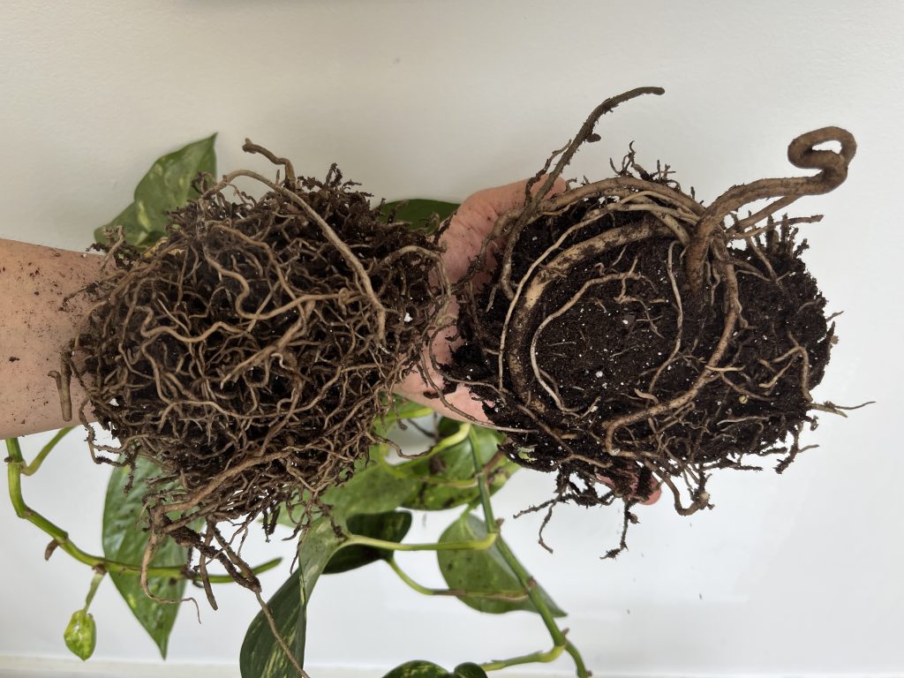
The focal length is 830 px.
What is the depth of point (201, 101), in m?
0.358
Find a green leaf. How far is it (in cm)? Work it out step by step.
Location: (133, 550)
Opposite edges: (118, 466), (165, 656)
Size in pixels = √((165 - 118)² + (656 - 466)²) = 196 px
Real size ≈ 8.7 cm
Distance = focal length · real size / size in pixels = 830 · 8.7 / 196 = 36.8 cm
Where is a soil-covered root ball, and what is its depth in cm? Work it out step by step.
Location: (651, 327)
Opposite edges: (488, 414), (854, 150)
Size in pixels = √((854 - 488)² + (414 - 150)²) = 451 px
Real size ≈ 15.3 cm
Distance = focal length · real size / size in pixels = 830 · 15.3 / 451 = 28.2 cm
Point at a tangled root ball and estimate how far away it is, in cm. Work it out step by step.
Location: (255, 349)
Opposite edges: (146, 504), (378, 208)
Size in pixels = √((378 - 146)² + (504 - 208)²) = 376 px
Real size ≈ 12.0 cm
Distance = focal length · real size / size in pixels = 830 · 12.0 / 376 = 26.5 cm
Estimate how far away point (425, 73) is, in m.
0.346
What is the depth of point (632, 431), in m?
0.292
